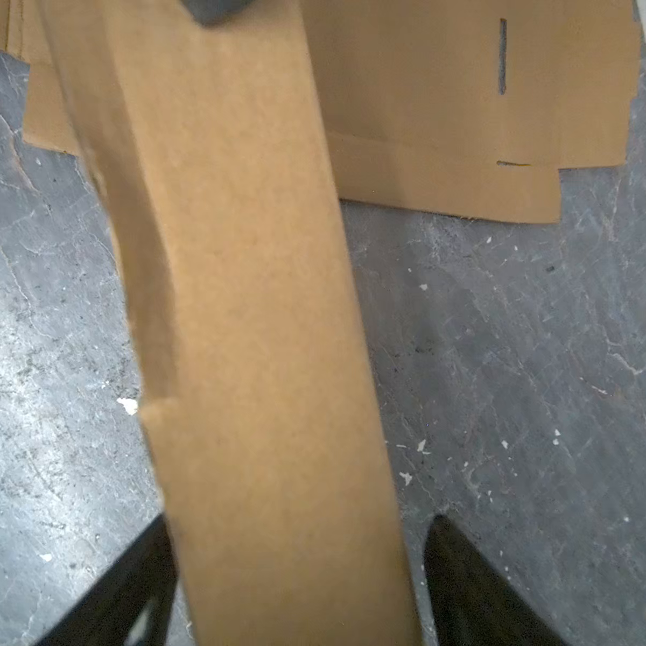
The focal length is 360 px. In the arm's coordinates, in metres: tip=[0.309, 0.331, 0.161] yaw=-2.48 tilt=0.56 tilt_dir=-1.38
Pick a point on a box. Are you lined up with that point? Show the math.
Box: at (257, 335)
Going straight down, the gripper lands at: (236, 412)
Offset right in the image ≈ -0.013 m, ignoring height (the point only appears right of the landing spot because of the viewpoint)
Offset up in the image ≈ 0.048 m
Image right, in the arm's axes = (cos(yaw), sin(yaw)) = (cos(-2.48), sin(-2.48)) = (-0.789, -0.614)
Image up, in the arm's axes = (-sin(yaw), cos(yaw)) = (0.614, -0.789)
Move = offset right * image right + offset up * image up = -0.013 * (-0.789, -0.614) + 0.048 * (0.614, -0.789) = (0.040, -0.030) m
Goal = tip + move = (0.309, 0.331) + (0.040, -0.030) = (0.349, 0.301) m
Length of the move = sqrt(0.040^2 + (-0.030)^2) = 0.050 m
Lined up (within 0.02 m)? 0.050 >= 0.02, so no
